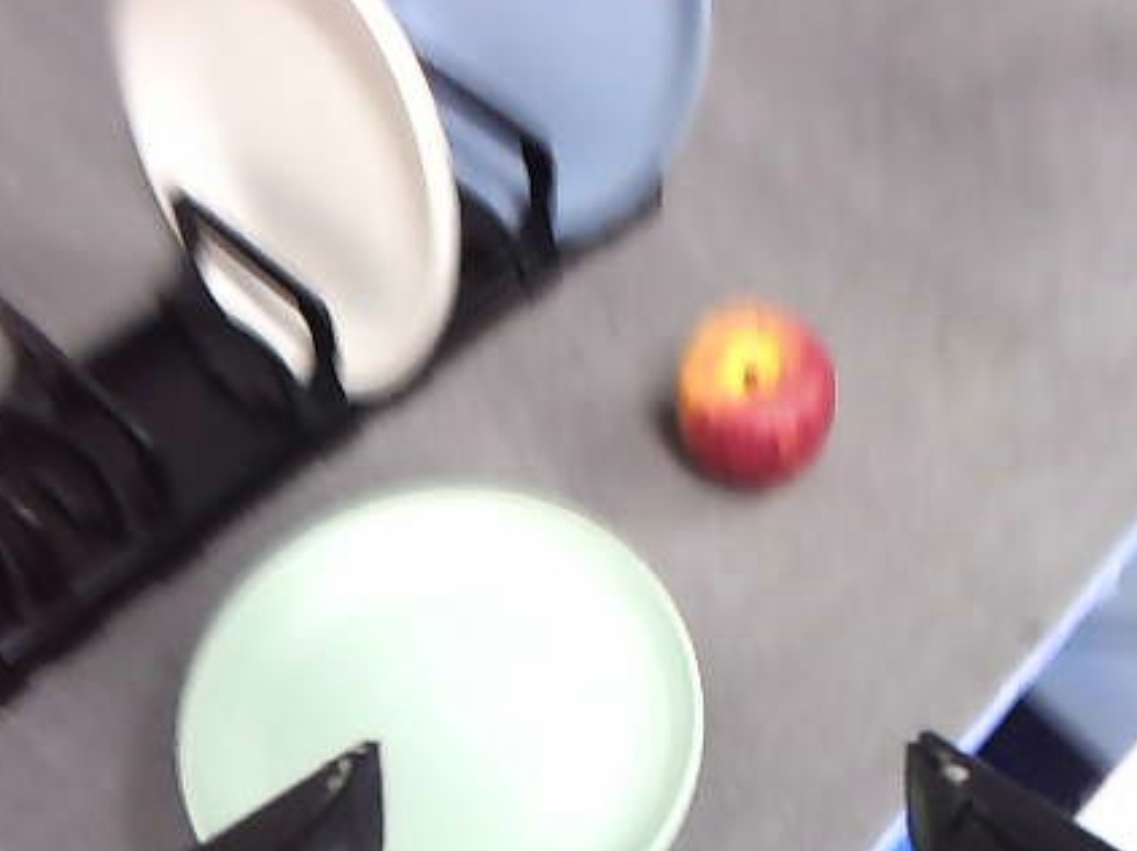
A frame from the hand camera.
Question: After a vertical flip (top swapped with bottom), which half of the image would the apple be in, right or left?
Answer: right

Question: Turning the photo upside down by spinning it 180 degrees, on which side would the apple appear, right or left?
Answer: left

